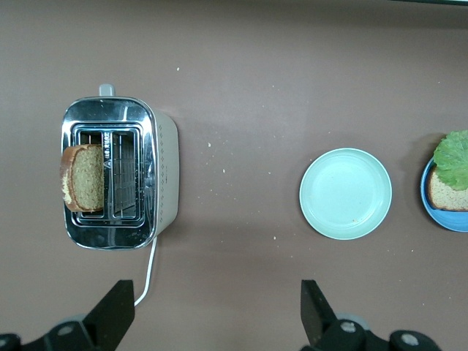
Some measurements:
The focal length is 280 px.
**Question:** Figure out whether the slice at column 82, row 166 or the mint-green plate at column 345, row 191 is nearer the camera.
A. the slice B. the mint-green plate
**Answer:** A. the slice

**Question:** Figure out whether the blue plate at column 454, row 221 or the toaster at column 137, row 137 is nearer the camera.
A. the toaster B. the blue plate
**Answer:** A. the toaster

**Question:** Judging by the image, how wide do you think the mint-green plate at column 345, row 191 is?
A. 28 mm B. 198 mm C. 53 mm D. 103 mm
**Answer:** B. 198 mm

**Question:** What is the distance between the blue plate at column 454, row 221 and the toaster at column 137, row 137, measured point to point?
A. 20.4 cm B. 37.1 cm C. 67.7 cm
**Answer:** C. 67.7 cm

